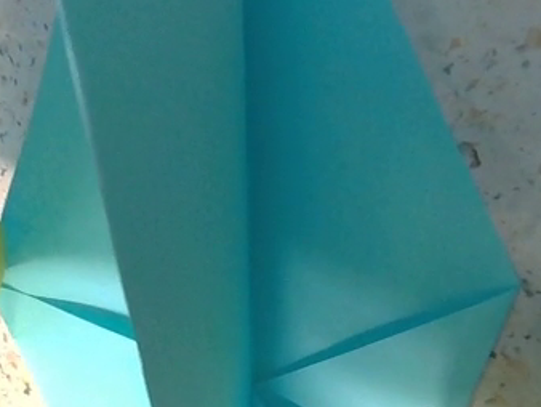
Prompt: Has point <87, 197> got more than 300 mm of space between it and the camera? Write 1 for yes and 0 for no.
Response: 0

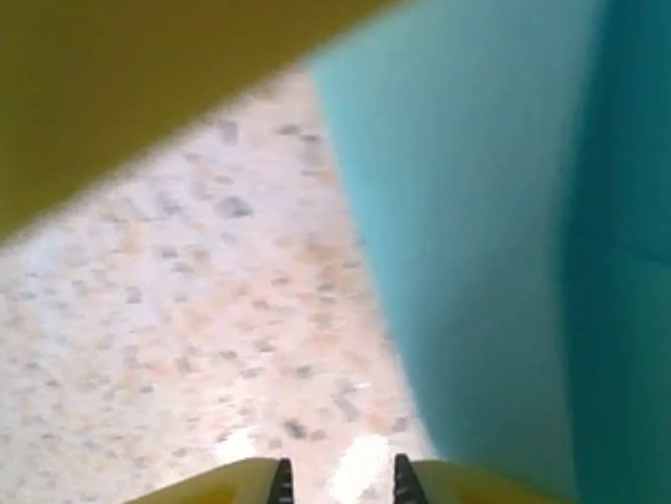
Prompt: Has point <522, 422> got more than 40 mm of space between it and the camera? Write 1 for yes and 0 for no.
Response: 1

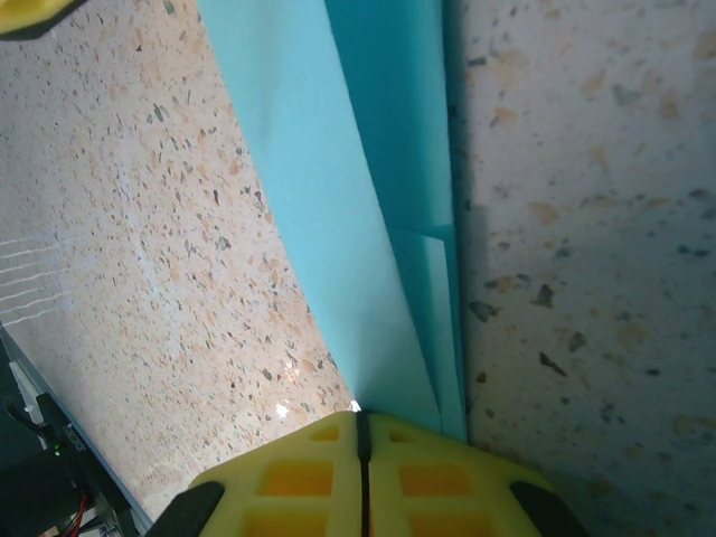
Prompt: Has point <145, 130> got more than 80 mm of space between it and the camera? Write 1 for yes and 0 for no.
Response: 1

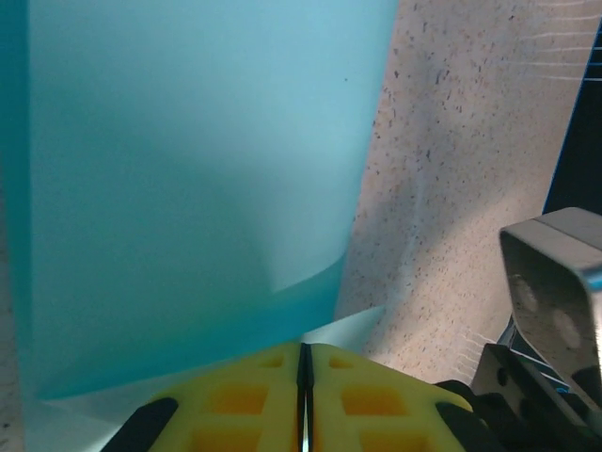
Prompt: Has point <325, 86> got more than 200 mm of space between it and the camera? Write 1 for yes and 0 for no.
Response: 0

